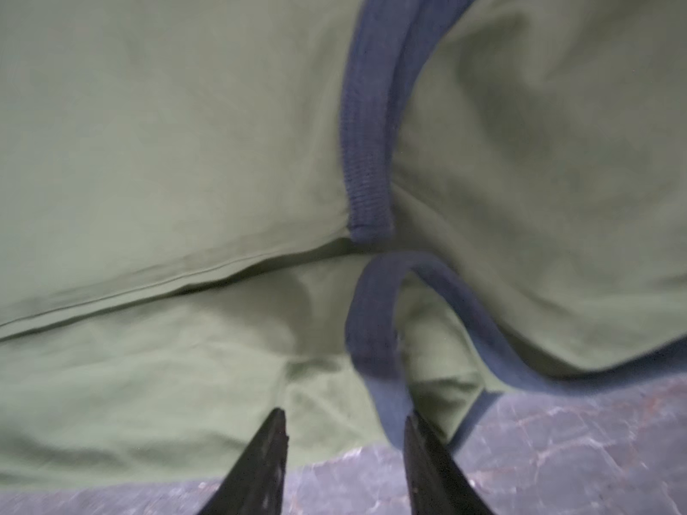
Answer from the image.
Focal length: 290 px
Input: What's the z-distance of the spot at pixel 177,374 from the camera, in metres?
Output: 0.144 m or so.
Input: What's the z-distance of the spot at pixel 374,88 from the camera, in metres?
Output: 0.103 m or so.
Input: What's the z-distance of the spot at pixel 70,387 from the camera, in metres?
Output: 0.159 m or so.
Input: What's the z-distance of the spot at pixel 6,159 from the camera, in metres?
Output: 0.141 m or so.
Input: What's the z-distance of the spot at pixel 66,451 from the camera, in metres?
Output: 0.171 m or so.
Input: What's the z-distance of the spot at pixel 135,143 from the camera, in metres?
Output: 0.131 m or so.
